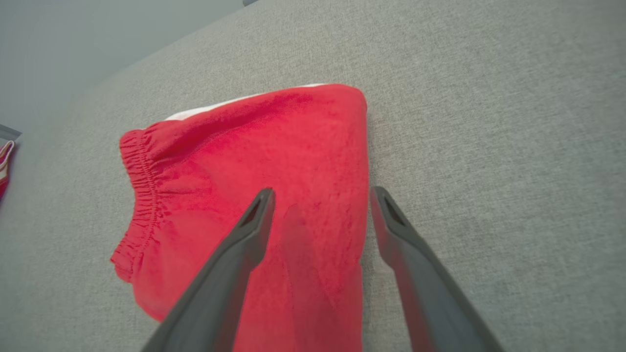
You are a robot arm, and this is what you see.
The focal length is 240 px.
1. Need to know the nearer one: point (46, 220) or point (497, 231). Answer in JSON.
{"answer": "point (497, 231)"}
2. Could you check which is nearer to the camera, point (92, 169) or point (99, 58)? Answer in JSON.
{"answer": "point (92, 169)"}
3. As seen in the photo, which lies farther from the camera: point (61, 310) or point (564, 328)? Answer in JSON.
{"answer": "point (61, 310)"}
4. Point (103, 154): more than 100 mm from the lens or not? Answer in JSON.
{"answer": true}
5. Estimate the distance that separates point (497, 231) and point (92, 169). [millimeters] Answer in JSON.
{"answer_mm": 371}
